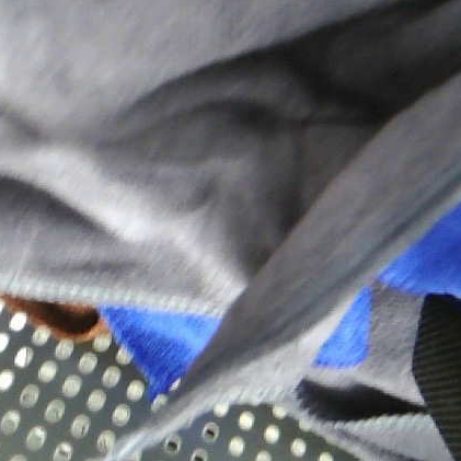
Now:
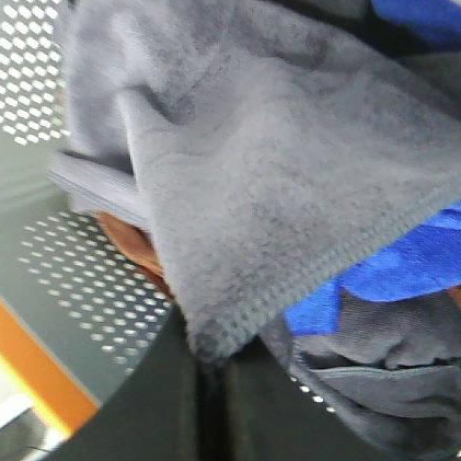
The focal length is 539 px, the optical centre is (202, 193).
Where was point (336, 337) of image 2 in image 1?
[376, 363]
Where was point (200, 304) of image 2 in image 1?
moved
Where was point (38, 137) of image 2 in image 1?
out of view
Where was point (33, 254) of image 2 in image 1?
out of view
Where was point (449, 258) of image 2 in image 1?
out of view
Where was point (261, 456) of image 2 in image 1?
on the gripper
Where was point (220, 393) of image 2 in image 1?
on the gripper
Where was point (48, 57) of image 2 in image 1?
out of view
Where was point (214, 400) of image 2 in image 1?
on the gripper
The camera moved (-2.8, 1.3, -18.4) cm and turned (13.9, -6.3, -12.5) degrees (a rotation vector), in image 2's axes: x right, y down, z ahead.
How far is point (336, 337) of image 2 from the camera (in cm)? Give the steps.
Match in image 1: (376, 363)
Lens distortion: small
Corrected for the turn = (376, 363) rotated by (-13.9, 6.3, 12.5) degrees = (407, 582)
Disparity in y = 582 − 337 = 245 px
Pixels from centre = 582 − 193 = 389 px
Depth = (focal length × move down − pixels from centre × move ahead) / disparity = (539 × 1.3 − 389 × (-18.4)) / 245 = (700.7 − (-7157.6)) / 245 = 7858.3 / 245 = 32.1 cm
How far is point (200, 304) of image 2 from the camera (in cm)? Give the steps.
Match in image 1: it moved, so can't triangulate
Depth ≈ 10.3 cm
